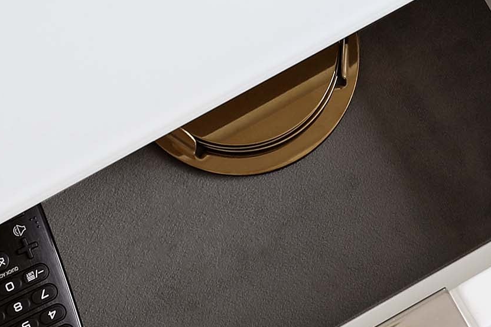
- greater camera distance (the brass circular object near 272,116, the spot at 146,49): brass circular object near 272,116
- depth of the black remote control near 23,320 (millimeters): 855
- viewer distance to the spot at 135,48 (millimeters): 754
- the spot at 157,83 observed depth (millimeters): 749
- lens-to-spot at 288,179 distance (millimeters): 894
